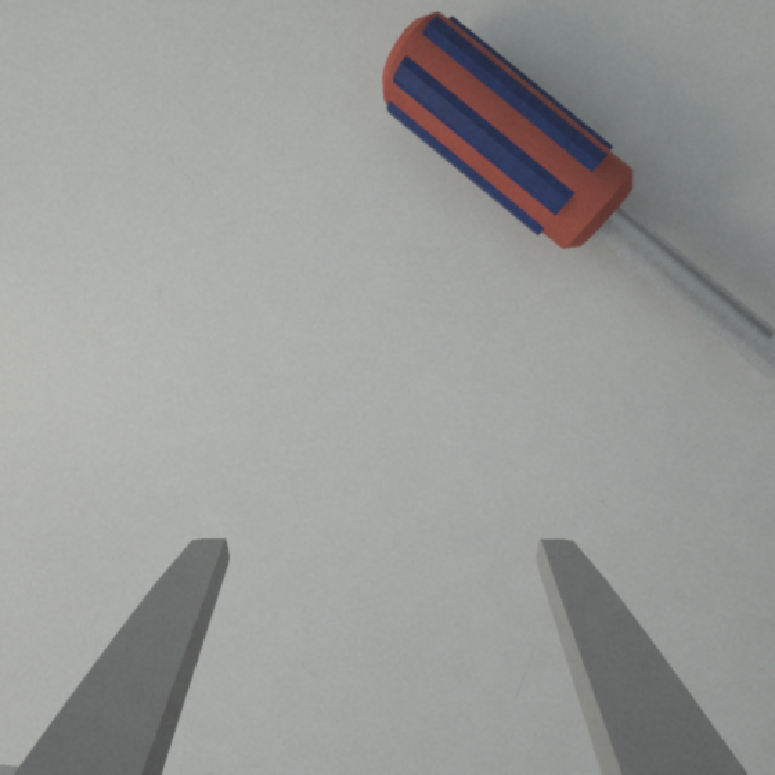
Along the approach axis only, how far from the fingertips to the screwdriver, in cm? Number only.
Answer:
4.0
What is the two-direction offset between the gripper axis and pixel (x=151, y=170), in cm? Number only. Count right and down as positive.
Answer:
-7.7, -7.3
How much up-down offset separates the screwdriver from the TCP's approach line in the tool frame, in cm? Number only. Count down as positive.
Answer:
-8.1
